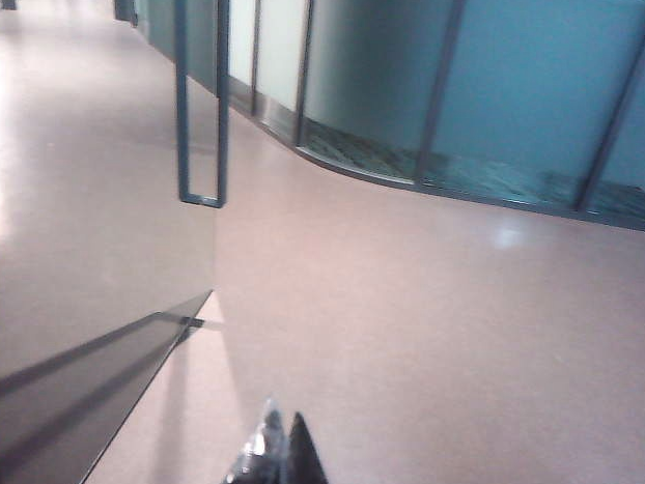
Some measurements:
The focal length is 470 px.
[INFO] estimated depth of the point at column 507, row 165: 2.82 meters.
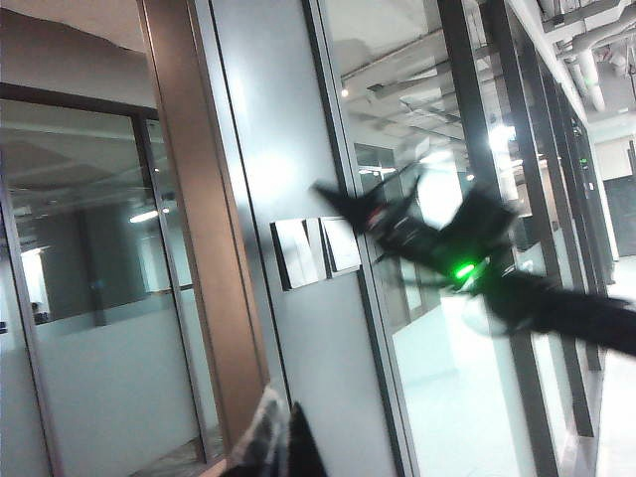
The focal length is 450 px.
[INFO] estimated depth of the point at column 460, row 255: 0.47 meters.
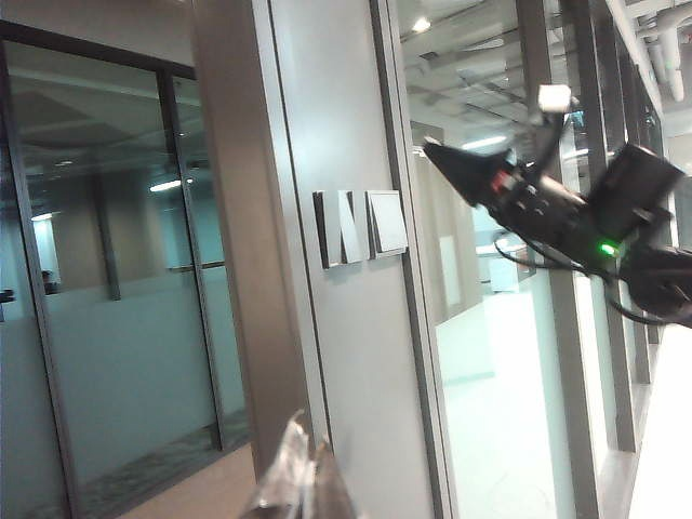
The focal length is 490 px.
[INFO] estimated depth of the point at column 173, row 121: 3.23 meters.
